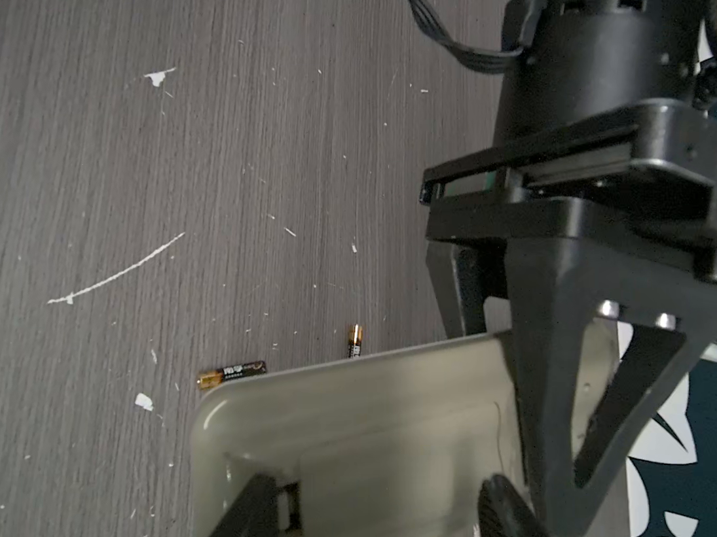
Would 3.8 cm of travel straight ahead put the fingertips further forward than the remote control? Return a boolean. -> True
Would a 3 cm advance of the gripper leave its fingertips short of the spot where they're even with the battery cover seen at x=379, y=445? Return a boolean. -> False
